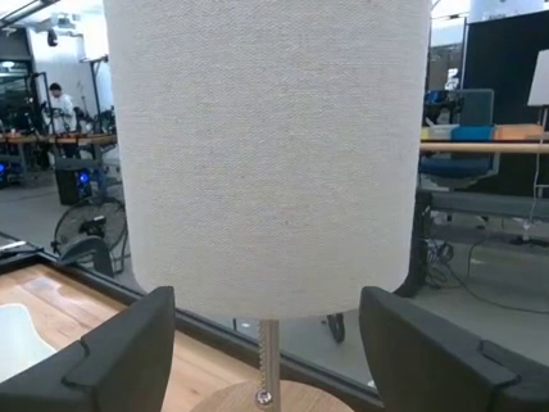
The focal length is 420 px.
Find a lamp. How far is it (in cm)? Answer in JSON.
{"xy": [270, 87], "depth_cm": 17.1}
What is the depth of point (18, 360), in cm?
40.1
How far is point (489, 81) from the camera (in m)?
2.627
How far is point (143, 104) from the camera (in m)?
0.184
